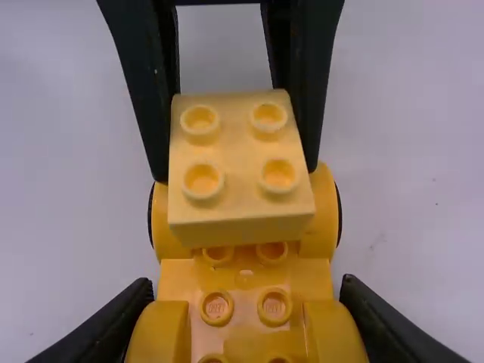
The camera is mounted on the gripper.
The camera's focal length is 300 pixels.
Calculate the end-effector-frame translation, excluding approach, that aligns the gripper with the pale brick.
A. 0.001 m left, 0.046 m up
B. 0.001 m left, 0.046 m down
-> A.
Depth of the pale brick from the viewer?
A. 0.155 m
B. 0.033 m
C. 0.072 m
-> C.
